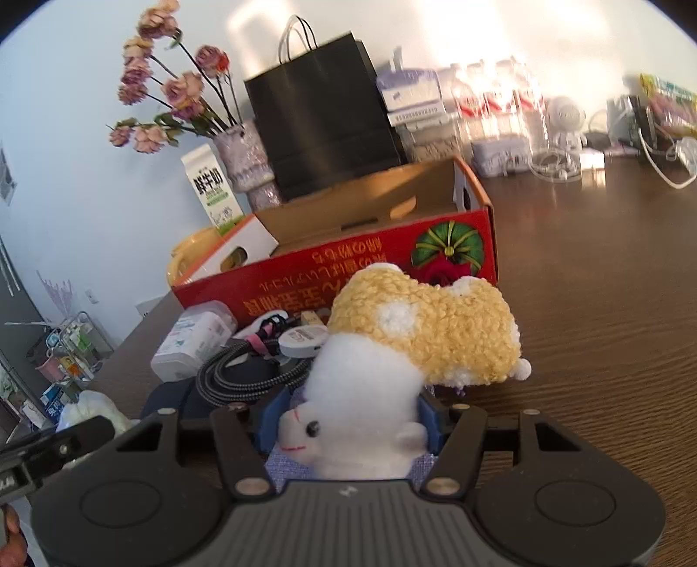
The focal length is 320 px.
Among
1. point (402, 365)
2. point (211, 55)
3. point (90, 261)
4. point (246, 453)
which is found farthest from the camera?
point (90, 261)

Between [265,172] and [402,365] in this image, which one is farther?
[265,172]

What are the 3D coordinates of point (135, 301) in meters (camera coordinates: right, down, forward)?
(-0.925, -0.057, 1.180)

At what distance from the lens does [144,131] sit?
0.487 meters

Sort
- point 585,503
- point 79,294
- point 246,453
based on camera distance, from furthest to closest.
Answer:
point 79,294 → point 246,453 → point 585,503

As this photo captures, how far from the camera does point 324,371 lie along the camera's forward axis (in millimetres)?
131

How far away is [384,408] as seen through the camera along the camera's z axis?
0.387ft

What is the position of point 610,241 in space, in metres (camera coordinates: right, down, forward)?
(0.261, -0.074, 0.242)

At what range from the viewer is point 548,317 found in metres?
0.203

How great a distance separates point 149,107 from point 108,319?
1.139m

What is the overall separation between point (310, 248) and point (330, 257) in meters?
0.018

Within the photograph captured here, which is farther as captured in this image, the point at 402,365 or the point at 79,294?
the point at 79,294

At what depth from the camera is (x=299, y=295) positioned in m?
0.292

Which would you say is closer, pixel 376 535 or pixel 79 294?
pixel 376 535

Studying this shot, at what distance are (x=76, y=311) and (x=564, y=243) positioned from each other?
2.140 meters

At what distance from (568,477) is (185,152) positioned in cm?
97.6

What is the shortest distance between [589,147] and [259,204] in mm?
725

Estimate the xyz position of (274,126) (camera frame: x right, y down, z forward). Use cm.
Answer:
(-15.0, -37.6, 55.7)

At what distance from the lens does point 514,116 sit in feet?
1.586

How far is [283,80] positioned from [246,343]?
0.537 metres

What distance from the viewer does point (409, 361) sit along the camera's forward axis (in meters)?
0.129

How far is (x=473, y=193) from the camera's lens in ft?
0.868

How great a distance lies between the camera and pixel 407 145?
0.526 meters
